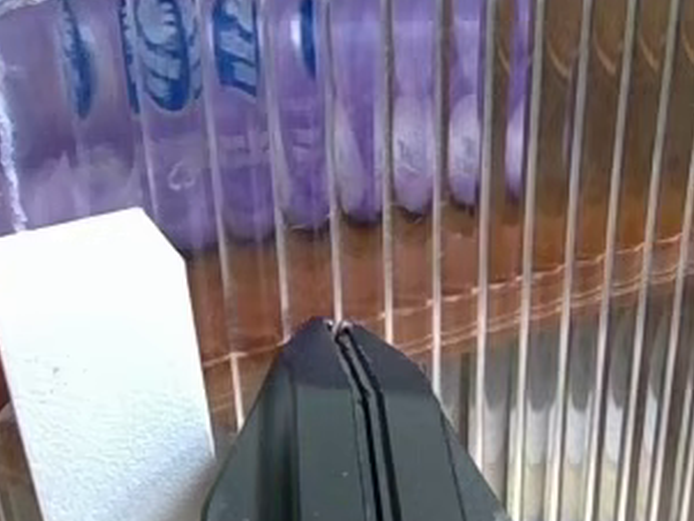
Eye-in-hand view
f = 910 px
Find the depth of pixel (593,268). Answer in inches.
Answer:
7.3 in
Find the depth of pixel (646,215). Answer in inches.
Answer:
7.4 in
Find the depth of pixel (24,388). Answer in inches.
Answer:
3.5 in
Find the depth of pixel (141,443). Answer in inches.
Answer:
3.6 in
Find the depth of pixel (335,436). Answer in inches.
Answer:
3.3 in
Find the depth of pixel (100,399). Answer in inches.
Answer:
3.6 in
